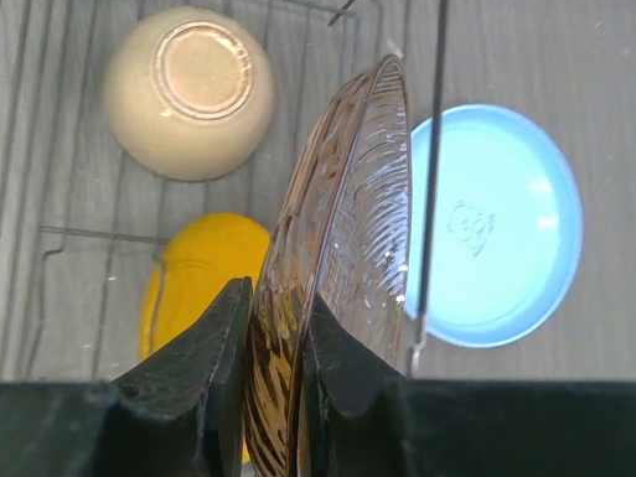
my fingertips and the yellow plate near <213, 253>: how far apart?
From the fingertips, the distance to the yellow plate near <213, 253> comes to 6.4 inches.
How much left-right adjustment before the fingers are lined up with the amber ribbed plate near <334, 195>?
The off-center distance of the amber ribbed plate near <334, 195> from the gripper centerline is 0.7 inches right.
How far ahead of the fingertips is the amber ribbed plate near <334, 195>, measured along the gripper's pointing direction?
In the pointing direction, the distance still to close between the jaws and the amber ribbed plate near <334, 195> is 0.5 inches.
